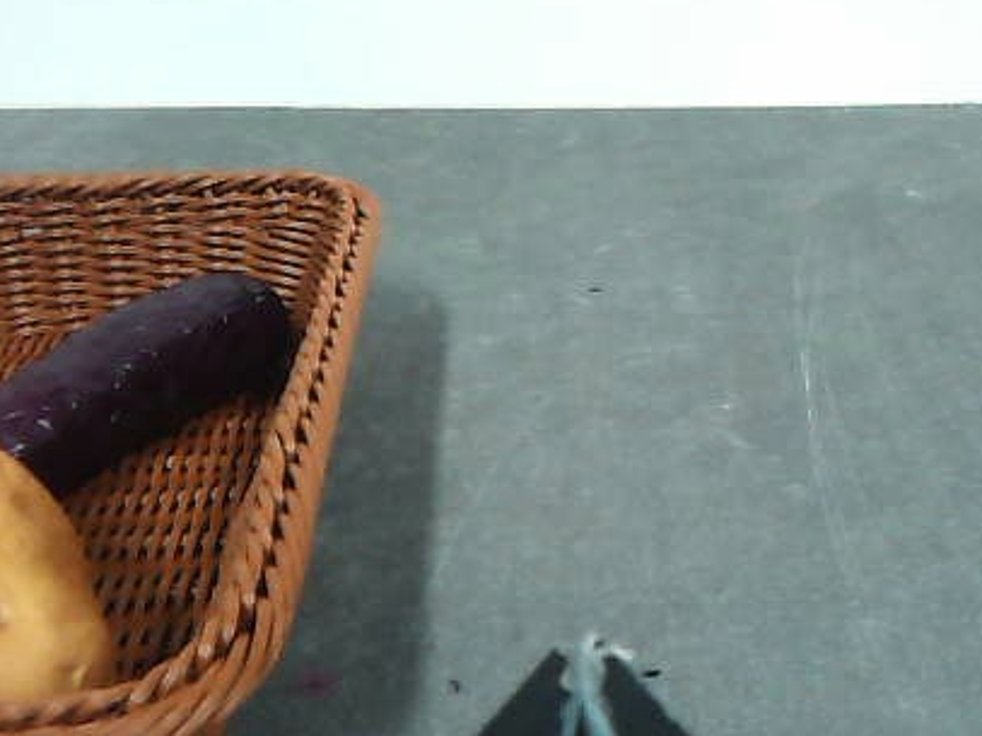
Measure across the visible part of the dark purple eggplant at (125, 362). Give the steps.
Real size ≈ 4.1 cm
Edge pixels: (104, 317), (161, 434)
Size in the image = √((161 − 104)² + (434 − 317)²) = 130 px
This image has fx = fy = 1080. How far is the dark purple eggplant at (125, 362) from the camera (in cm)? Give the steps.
Distance from the camera = focal length × real size / size in the image = 1080 × 4.1 / 130 = 34.1 cm
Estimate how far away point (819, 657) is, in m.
0.30
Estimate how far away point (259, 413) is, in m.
0.37
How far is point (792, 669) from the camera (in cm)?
29.8
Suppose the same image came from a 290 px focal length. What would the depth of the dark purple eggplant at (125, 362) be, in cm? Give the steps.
Distance from the camera = focal length × real size / size in the image = 290 × 4.1 / 130 = 9.1 cm
